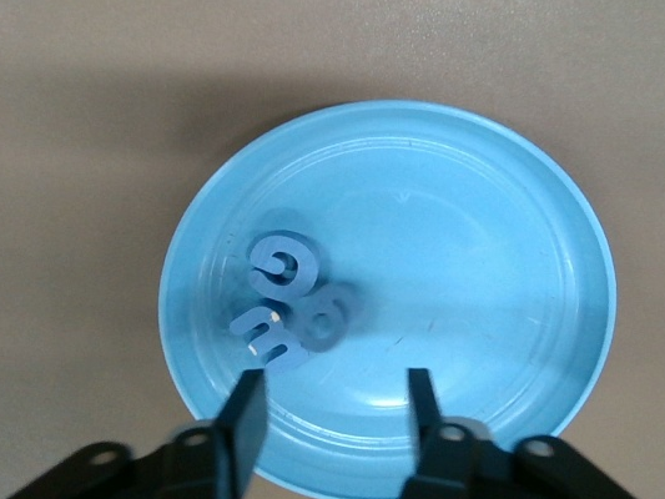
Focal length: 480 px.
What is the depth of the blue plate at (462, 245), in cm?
20.5
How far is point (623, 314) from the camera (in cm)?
23.5
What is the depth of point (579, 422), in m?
0.253
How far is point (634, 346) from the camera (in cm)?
24.0
